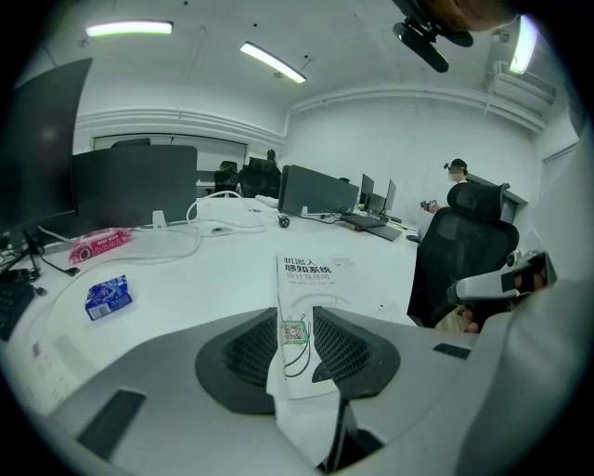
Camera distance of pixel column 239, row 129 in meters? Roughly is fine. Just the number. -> 2.4
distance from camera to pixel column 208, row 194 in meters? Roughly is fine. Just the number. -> 2.5
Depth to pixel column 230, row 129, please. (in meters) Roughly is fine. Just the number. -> 2.4
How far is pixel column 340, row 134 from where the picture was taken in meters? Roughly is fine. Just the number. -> 2.4
